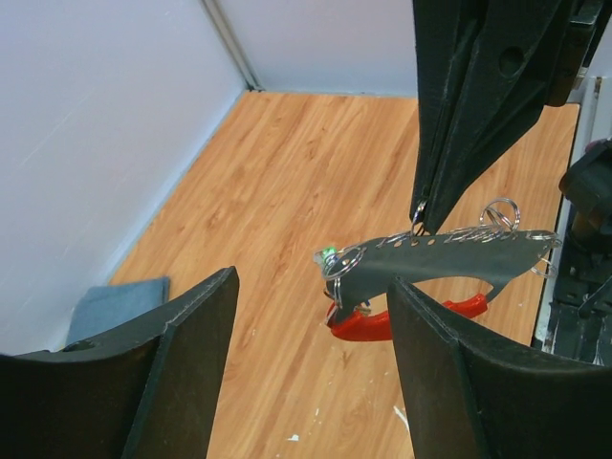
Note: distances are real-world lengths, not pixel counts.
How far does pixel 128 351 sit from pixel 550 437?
0.221 feet

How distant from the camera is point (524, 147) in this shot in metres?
0.587

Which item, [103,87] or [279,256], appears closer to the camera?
[279,256]

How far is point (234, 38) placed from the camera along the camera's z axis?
87.2 centimetres

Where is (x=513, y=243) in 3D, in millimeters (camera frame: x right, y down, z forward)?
(102, 5, 189)

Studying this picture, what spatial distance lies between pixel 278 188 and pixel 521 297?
1.449 ft

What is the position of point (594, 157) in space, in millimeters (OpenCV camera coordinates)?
(294, -79, 385)

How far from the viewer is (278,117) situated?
2.740 ft

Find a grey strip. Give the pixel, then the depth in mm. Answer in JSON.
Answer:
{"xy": [449, 257], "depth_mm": 186}

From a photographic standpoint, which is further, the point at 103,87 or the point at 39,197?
the point at 103,87

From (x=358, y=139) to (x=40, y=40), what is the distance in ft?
1.784

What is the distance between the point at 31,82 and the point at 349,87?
59.8 cm

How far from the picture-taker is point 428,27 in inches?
5.36

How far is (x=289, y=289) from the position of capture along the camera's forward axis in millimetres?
587

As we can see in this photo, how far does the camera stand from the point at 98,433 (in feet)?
0.197

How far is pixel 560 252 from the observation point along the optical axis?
0.484 metres

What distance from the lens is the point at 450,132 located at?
6.01 inches

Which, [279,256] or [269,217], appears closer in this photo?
[279,256]
